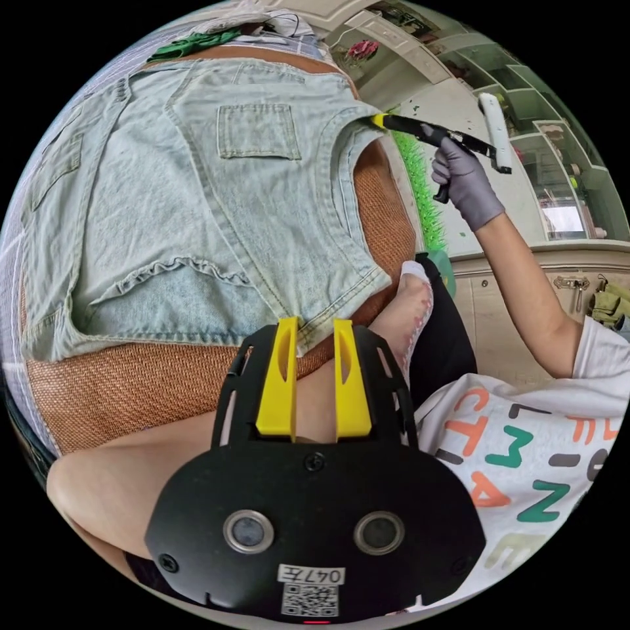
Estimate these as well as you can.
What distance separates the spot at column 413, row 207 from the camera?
133.3 cm from the camera.

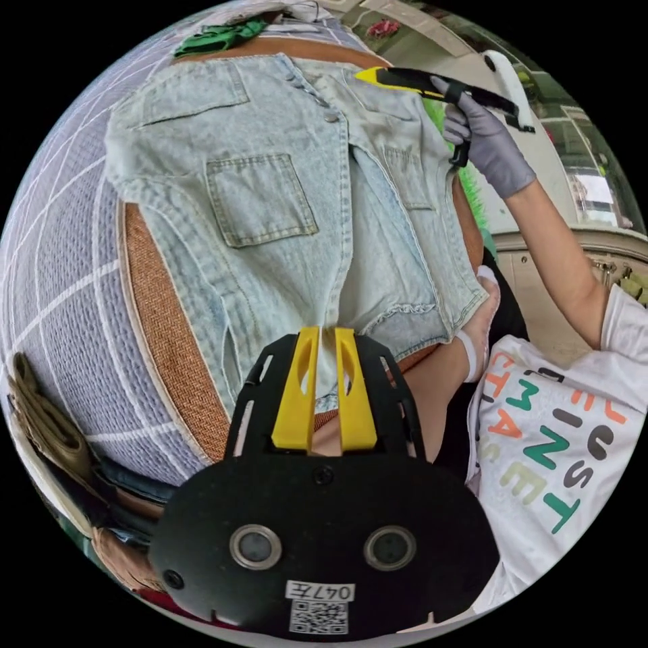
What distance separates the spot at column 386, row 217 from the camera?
28.7 cm from the camera.

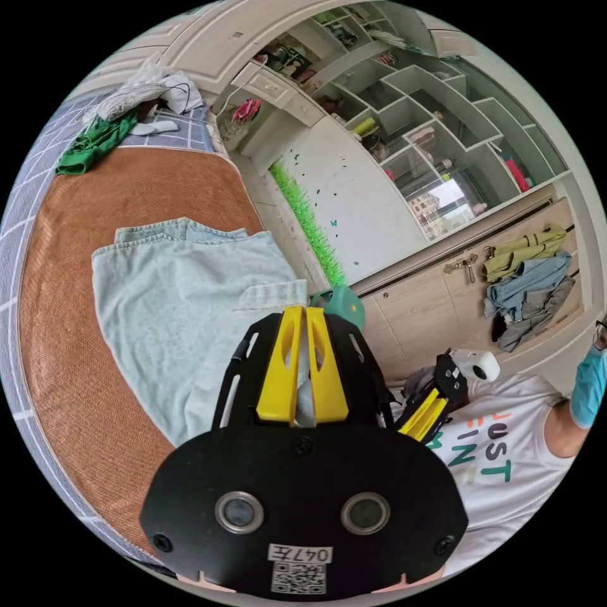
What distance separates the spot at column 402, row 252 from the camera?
131.8 cm from the camera.

